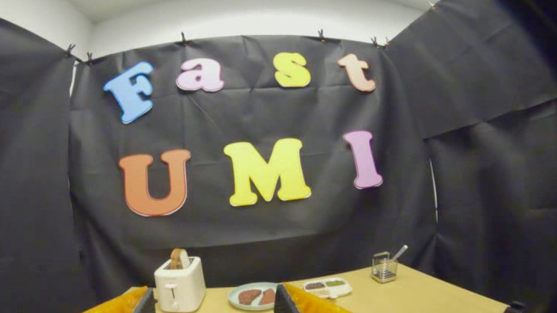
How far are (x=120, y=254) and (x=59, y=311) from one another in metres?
0.456

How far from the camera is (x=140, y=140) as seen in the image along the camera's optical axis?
3.190ft

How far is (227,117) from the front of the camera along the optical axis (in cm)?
107.0

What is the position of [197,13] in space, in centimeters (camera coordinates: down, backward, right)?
(-145.5, -169.1, -56.4)

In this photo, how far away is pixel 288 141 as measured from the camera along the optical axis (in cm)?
109.2

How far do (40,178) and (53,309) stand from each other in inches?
26.74

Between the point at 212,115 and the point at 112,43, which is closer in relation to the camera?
the point at 212,115

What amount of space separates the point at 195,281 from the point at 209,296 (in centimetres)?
14.9

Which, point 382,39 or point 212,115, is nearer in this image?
point 212,115

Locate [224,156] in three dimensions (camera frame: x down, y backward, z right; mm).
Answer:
(1, -1021, -227)

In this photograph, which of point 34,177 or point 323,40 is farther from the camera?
point 323,40

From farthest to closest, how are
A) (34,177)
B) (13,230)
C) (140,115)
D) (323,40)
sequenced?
(323,40) > (140,115) > (34,177) > (13,230)

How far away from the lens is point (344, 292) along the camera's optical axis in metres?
0.704

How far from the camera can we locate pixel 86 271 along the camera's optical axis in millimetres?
738

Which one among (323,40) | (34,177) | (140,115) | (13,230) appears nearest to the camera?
(13,230)

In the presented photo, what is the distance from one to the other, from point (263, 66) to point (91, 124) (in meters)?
0.919

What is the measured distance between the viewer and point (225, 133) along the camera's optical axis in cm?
104.9

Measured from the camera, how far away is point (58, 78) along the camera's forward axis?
2.786 ft

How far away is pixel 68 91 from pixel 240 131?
98.1 cm

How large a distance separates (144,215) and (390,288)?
1.032 metres

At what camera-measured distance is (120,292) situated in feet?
2.511

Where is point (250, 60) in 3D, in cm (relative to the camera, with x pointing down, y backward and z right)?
(-56.8, -117.5, -10.9)

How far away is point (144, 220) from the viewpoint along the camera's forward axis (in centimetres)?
88.1
